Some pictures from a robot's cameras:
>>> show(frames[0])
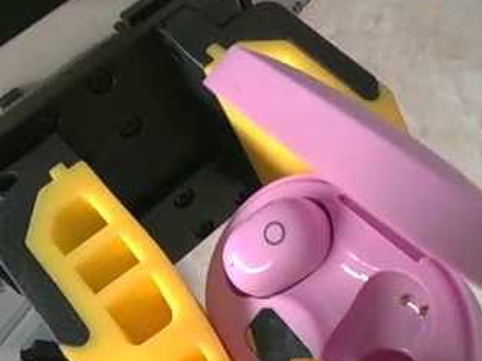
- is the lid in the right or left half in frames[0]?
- right
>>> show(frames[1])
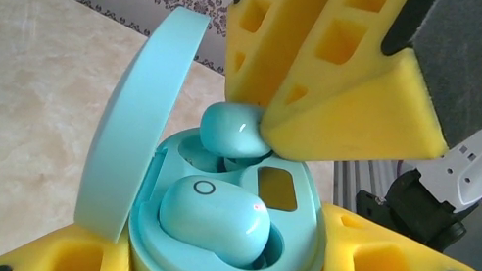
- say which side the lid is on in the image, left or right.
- left
